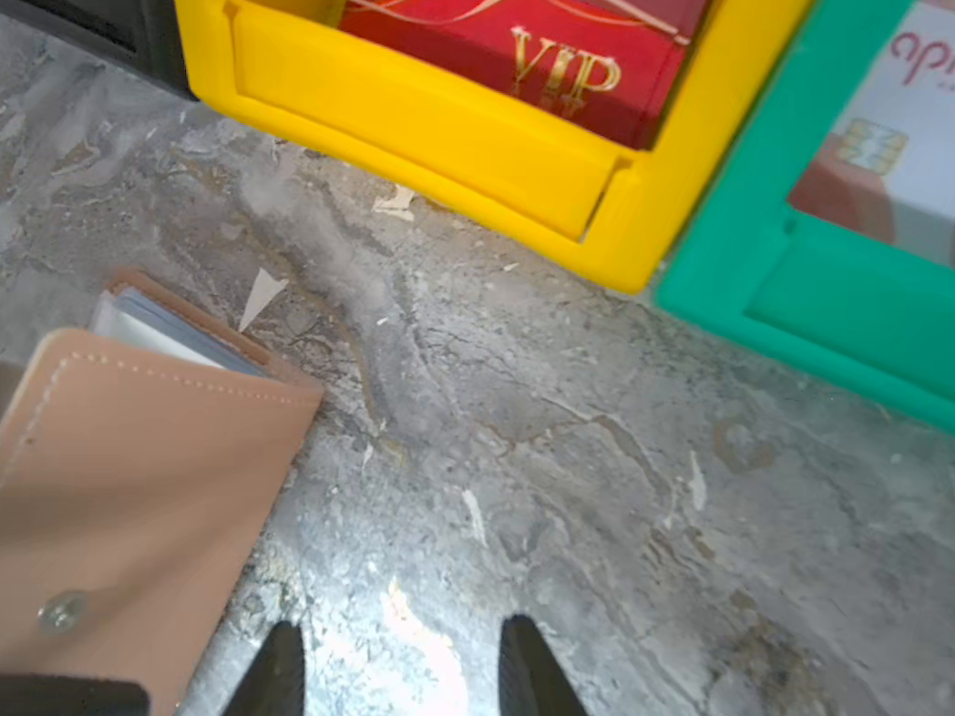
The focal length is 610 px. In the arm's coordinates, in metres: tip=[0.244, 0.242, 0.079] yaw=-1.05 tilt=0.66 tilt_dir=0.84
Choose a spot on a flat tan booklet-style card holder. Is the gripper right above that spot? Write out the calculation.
Flat tan booklet-style card holder: pixel (131, 469)
Where the gripper would land: (469, 557)
Error right in the image ~ -0.057 m
Error up in the image ~ 0.025 m
Image right, in the arm's axes = (cos(yaw), sin(yaw)) = (cos(-1.05), sin(-1.05)) = (0.498, -0.867)
Image up, in the arm's axes = (-sin(yaw), cos(yaw)) = (0.867, 0.498)
Move = error right * image right + error up * image up = -0.057 * (0.498, -0.867) + 0.025 * (0.867, 0.498) = (-0.007, 0.062) m
Goal = tip + move = (0.244, 0.242) + (-0.007, 0.062) = (0.237, 0.304) m
Distance to move = sqrt((-0.007)**2 + 0.062**2) = 0.062 m
Lined up (within 0.02 m)? 0.062 >= 0.02, so no
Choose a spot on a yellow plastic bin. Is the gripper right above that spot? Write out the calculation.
Yellow plastic bin: pixel (415, 148)
Where the gripper would land: (469, 557)
Error right in the image ~ -0.006 m
Error up in the image ~ 0.091 m
Image right, in the arm's axes = (cos(yaw), sin(yaw)) = (cos(-1.05), sin(-1.05)) = (0.498, -0.867)
Image up, in the arm's axes = (-sin(yaw), cos(yaw)) = (0.867, 0.498)
Move = error right * image right + error up * image up = -0.006 * (0.498, -0.867) + 0.091 * (0.867, 0.498) = (0.076, 0.051) m
Goal = tip + move = (0.244, 0.242) + (0.076, 0.051) = (0.320, 0.293) m
Distance to move = sqrt(0.076**2 + 0.051**2) = 0.092 m
Lined up (within 0.02 m)? 0.092 >= 0.02, so no
